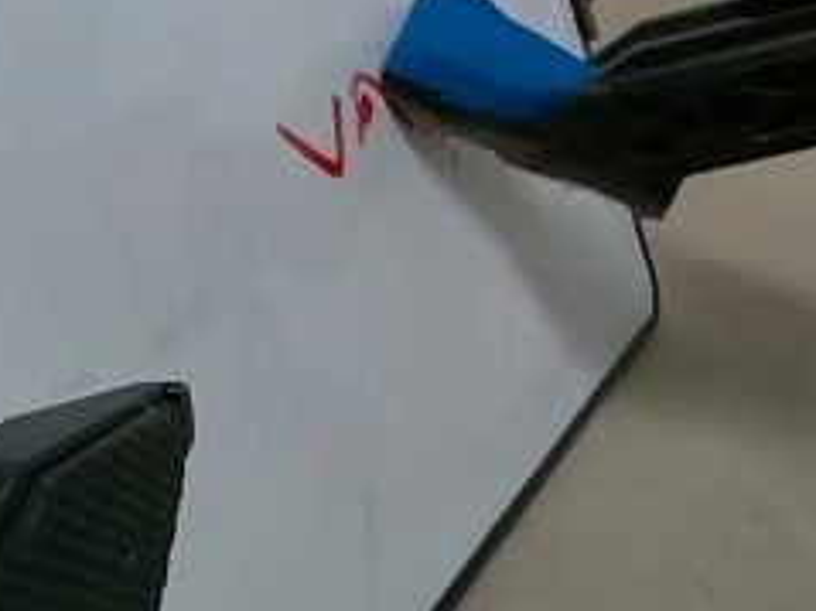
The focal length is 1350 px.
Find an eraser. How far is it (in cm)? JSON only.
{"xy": [476, 52], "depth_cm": 27.6}
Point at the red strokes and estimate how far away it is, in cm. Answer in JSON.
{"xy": [336, 165], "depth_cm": 26.0}
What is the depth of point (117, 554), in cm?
8.6
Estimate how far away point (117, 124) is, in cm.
20.9
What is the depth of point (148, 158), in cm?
21.3
